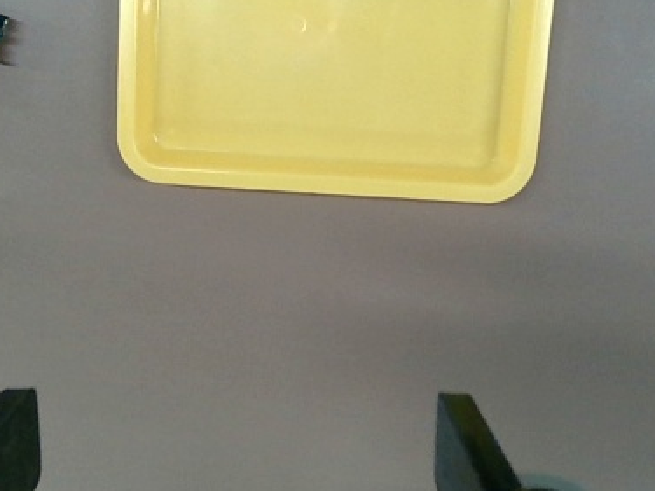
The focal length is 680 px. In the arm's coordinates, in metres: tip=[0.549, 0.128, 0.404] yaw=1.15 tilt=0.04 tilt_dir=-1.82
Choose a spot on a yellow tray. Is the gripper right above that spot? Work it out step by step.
Yellow tray: at (337, 6)
Going straight down, the gripper lands at: (291, 176)
Error right in the image ≈ 0.039 m
Error up in the image ≈ 0.137 m
Image right, in the arm's axes = (cos(yaw), sin(yaw)) = (cos(1.15), sin(1.15)) = (0.408, 0.913)
Image up, in the arm's axes = (-sin(yaw), cos(yaw)) = (-0.913, 0.408)
Move = error right × image right + error up × image up = 0.039 × (0.408, 0.913) + 0.137 × (-0.913, 0.408) = (-0.109, 0.092) m
Goal = tip + move = (0.549, 0.128) + (-0.109, 0.092) = (0.440, 0.220) m
Distance to move = √((-0.109)² + 0.092²) = 0.143 m
Lined up (within 0.02 m)? 0.143 ≥ 0.02, so no
